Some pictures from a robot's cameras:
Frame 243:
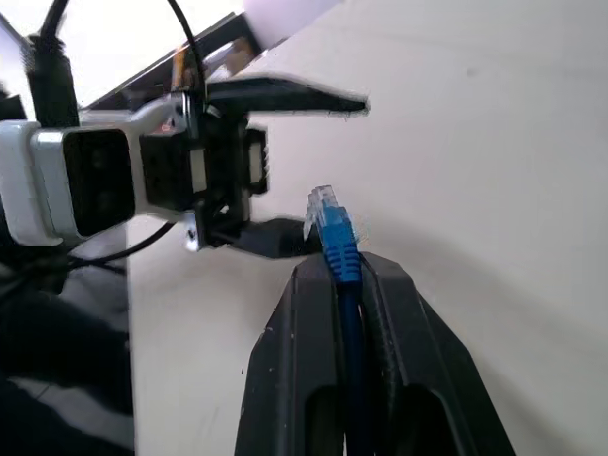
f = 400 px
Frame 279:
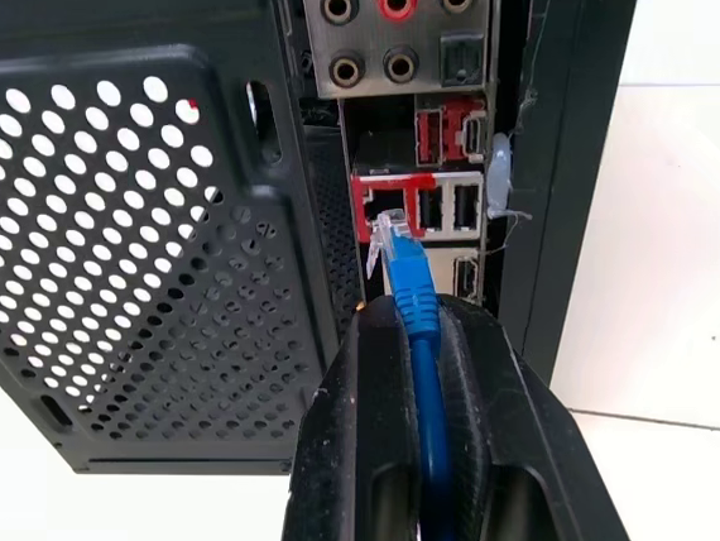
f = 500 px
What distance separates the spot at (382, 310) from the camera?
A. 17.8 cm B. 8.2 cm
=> B. 8.2 cm
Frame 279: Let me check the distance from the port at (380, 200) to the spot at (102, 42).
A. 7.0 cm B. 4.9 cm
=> A. 7.0 cm
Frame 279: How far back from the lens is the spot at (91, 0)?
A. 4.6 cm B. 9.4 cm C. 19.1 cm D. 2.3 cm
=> B. 9.4 cm
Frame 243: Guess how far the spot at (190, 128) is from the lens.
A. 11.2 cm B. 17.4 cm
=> B. 17.4 cm
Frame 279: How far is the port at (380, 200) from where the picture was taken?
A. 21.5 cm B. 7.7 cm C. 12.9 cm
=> C. 12.9 cm
